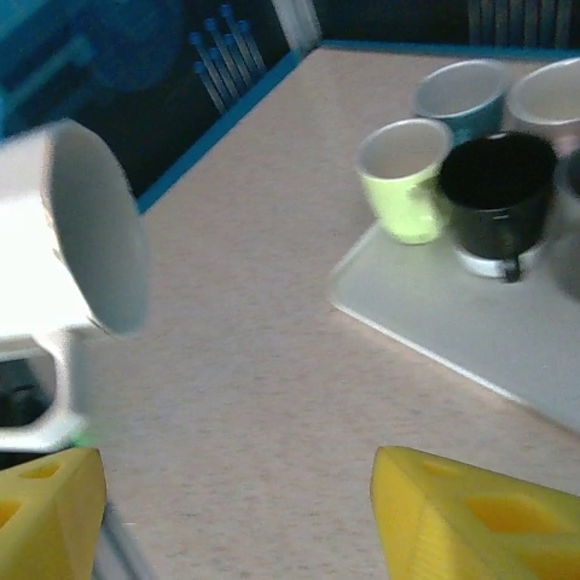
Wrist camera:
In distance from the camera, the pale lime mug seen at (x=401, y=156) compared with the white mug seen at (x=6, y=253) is farther.
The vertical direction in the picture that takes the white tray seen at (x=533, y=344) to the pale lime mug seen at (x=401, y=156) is up.
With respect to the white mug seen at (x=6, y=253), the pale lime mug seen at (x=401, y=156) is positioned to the right in the frame.
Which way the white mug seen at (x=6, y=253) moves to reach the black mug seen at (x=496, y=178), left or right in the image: right.
